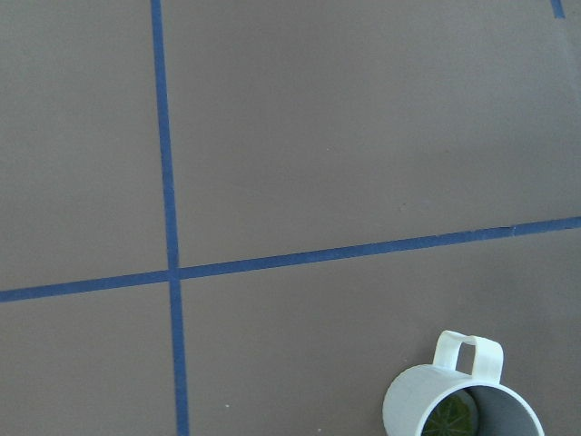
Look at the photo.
Taking depth into account, the spot at pixel (113, 171) and the spot at pixel (63, 170) are 5 centimetres apart.
The spot at pixel (54, 136) sits 41 centimetres from the camera.
In this image, the depth of the spot at pixel (571, 386) is roughly 37 centimetres.
